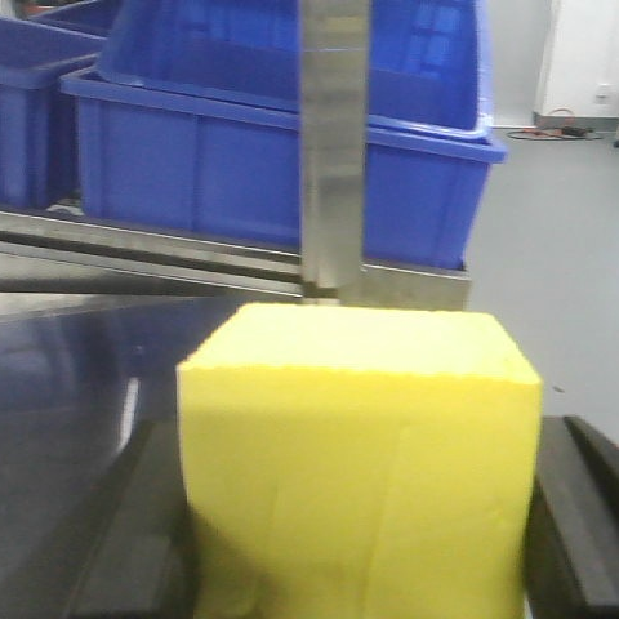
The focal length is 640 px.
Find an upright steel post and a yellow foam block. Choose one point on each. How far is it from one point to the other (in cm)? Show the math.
Upright steel post: at (334, 142), depth ≈ 62.2 cm
Yellow foam block: at (359, 463), depth ≈ 8.6 cm
Offset in the image plane ≈ 16.7 cm
Depth offset = 62.2 − 8.6 = 53.6 cm
Total distance = √(offset in the image plane² + depth offset²) = √(16.7² + 53.6²) = 56.1 cm
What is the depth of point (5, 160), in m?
0.685
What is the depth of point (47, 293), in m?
0.677
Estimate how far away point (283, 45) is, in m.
1.006
